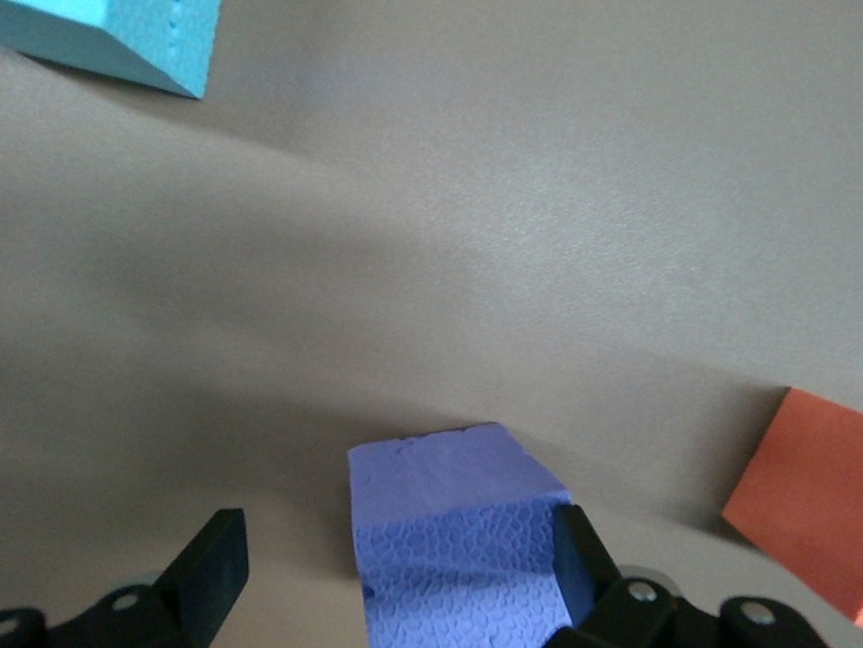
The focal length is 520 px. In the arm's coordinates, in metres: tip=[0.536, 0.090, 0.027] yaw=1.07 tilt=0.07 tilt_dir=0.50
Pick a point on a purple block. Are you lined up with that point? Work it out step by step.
Purple block: pixel (451, 506)
Where the gripper would land: (400, 516)
Gap right in the image ≈ 0.014 m
Gap up in the image ≈ 0.014 m
Image right, in the arm's axes = (cos(yaw), sin(yaw)) = (cos(1.07), sin(1.07)) = (0.480, 0.877)
Image up, in the arm's axes = (-sin(yaw), cos(yaw)) = (-0.877, 0.480)
Move = gap right × image right + gap up × image up = 0.014 × (0.480, 0.877) + 0.014 × (-0.877, 0.480) = (-0.006, 0.019) m
Target = tip + move = (0.536, 0.090) + (-0.006, 0.019) = (0.530, 0.109) m
Distance to move = √((-0.006)² + 0.019²) = 0.01992 m
Lined up (within 0.02 m)? 0.01992 < 0.02, so yes
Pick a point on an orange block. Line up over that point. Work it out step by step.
Orange block: pixel (796, 502)
Where the gripper would land: (400, 516)
Gap right in the image ≈ 0.141 m
Gap up in the image ≈ -0.008 m (measured in the arm's xy plane; from this camera angle, the point appears above the landing spot)
Image right, in the arm's axes = (cos(yaw), sin(yaw)) = (cos(1.07), sin(1.07)) = (0.480, 0.877)
Image up, in the arm's axes = (-sin(yaw), cos(yaw)) = (-0.877, 0.480)
Move = gap right × image right + gap up × image up = 0.141 × (0.480, 0.877) + (-0.008) × (-0.877, 0.480) = (0.075, 0.120) m
Target = tip + move = (0.536, 0.090) + (0.075, 0.120) = (0.611, 0.210) m
Distance to move = √(0.075² + 0.120²) = 0.142 m
Lined up before moving (within 0.02 m)? 0.142 ≥ 0.02, so no
